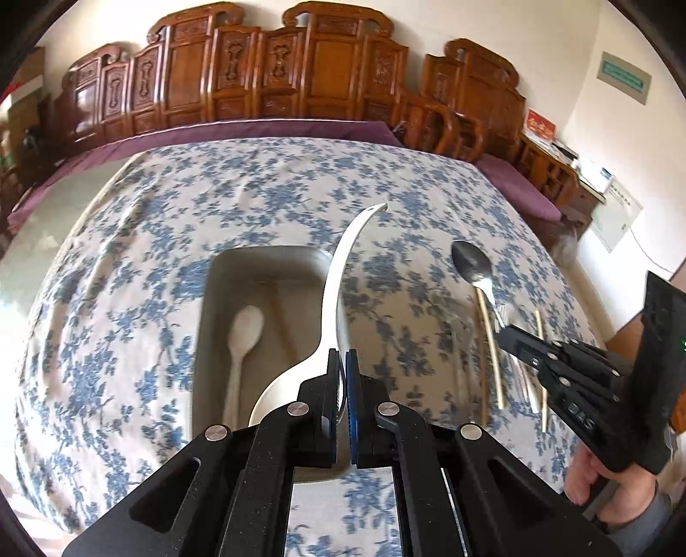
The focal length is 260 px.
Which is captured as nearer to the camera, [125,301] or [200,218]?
[125,301]

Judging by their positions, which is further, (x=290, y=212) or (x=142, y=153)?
(x=142, y=153)

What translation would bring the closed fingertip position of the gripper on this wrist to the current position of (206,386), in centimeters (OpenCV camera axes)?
(-11.0, 4.2, 5.4)

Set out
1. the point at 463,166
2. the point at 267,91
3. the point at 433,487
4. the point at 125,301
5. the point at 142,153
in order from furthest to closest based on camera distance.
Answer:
1. the point at 267,91
2. the point at 463,166
3. the point at 142,153
4. the point at 125,301
5. the point at 433,487

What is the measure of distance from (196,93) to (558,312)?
1.526 m

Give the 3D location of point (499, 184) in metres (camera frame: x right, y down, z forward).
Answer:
(0.619, -0.424, 0.848)

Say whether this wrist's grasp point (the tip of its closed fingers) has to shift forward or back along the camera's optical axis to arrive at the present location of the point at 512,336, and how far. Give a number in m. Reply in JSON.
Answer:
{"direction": "forward", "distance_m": 0.035}

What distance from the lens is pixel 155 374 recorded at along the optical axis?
0.203 metres

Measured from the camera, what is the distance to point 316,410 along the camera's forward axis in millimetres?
81

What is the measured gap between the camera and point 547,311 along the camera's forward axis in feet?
1.127

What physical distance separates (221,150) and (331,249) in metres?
0.405

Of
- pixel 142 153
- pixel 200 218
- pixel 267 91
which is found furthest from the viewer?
pixel 267 91

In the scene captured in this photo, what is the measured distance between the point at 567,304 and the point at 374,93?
1.189 meters

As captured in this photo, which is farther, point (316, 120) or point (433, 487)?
point (316, 120)

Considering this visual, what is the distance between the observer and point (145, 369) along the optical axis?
0.203 m

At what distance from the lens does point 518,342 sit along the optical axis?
0.524 feet

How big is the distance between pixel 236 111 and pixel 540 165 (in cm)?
158.6

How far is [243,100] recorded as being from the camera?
92.3cm

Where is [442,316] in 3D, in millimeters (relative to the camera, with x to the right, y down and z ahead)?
(121, 30, 303)

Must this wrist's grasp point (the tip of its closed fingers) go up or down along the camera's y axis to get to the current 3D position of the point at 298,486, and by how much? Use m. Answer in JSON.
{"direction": "down", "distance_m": 0.126}

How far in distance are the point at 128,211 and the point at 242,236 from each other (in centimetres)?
24.3

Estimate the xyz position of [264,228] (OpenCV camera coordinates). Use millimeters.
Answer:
(-108, -88, 349)

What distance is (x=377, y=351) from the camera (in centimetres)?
26.3

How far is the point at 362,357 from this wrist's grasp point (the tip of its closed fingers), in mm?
131

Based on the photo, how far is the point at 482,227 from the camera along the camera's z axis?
0.452m

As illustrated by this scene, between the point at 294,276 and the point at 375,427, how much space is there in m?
0.231

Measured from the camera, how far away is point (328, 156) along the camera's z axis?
520 millimetres
